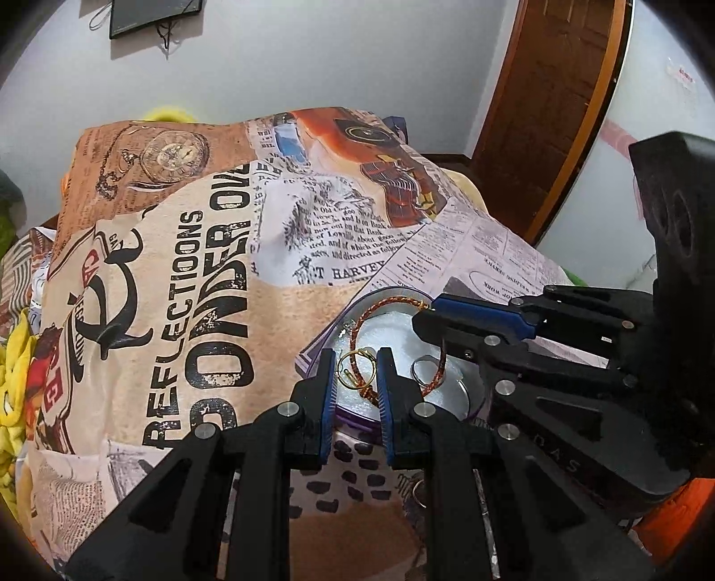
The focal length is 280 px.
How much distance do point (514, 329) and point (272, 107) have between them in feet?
4.532

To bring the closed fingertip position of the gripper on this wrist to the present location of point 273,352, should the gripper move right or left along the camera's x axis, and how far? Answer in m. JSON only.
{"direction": "left", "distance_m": 0.053}

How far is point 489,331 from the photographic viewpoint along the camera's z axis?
10.8 cm

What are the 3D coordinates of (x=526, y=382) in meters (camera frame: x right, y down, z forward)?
(0.060, 0.034, 0.082)

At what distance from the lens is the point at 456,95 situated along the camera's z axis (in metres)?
1.480

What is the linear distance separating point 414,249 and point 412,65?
62.15 inches

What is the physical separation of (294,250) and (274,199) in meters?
0.059

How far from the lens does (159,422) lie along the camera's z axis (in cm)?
10.2

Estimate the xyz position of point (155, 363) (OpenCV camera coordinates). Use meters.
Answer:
(-0.123, 0.045, 0.129)

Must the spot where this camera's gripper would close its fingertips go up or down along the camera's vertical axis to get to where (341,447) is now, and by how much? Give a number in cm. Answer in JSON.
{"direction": "down", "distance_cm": 5.4}

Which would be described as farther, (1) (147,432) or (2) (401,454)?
(1) (147,432)

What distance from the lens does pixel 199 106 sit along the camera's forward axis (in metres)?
0.861

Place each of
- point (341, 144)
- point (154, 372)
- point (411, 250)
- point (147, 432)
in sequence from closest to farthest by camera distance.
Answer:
1. point (147, 432)
2. point (154, 372)
3. point (411, 250)
4. point (341, 144)

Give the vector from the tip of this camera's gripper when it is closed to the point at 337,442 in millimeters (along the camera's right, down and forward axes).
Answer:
(-12, 52, 7)

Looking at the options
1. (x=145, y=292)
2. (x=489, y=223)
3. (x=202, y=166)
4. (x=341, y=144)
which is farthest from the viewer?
(x=341, y=144)

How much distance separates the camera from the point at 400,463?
6.6cm

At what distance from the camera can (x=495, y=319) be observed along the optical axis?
0.121 m

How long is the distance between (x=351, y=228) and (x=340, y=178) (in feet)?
0.300

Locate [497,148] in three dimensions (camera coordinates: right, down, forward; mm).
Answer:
(1028, -1036, 1653)

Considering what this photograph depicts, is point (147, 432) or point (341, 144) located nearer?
point (147, 432)

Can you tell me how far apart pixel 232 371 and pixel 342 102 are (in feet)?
4.892

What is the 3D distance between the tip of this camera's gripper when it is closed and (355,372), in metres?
0.021

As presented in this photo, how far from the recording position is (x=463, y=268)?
24.4 cm

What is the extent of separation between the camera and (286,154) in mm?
494

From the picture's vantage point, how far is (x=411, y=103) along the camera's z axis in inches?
55.16

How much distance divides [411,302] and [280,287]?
0.095m
